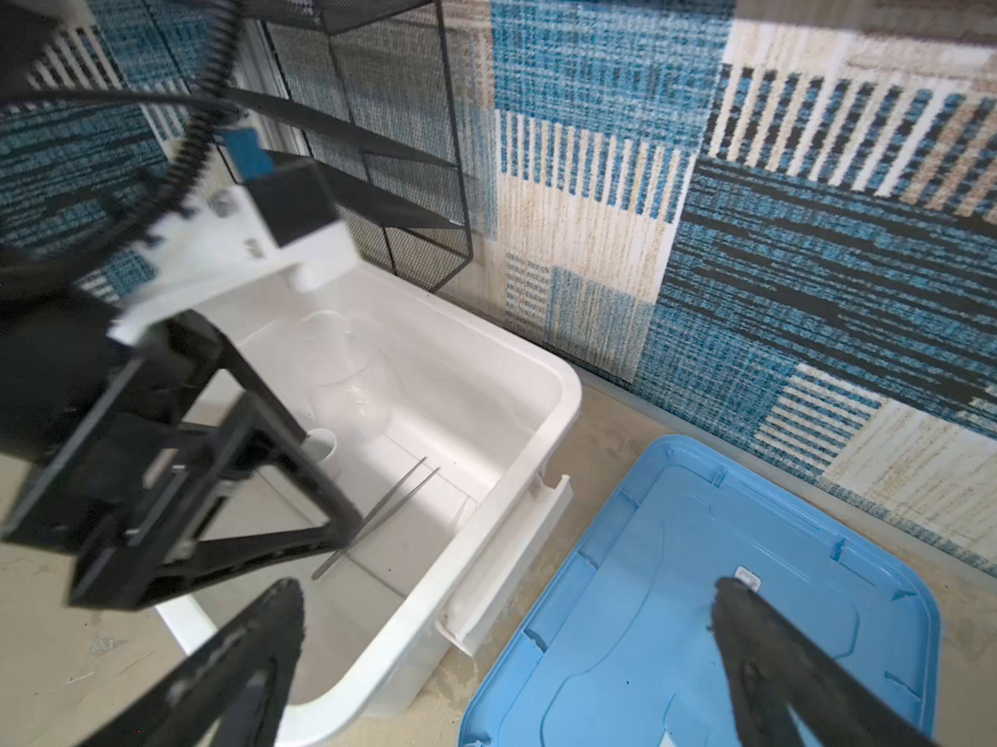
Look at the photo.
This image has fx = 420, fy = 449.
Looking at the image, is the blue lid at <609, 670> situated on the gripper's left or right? right
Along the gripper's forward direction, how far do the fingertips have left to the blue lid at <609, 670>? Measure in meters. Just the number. 0.123
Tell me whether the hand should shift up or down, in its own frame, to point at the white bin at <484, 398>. down
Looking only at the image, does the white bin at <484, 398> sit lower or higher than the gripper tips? higher
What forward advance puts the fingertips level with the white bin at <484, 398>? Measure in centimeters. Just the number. 24.3
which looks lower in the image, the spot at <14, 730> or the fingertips the spot at <14, 730>
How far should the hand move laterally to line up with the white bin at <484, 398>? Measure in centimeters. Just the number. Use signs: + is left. +1.7
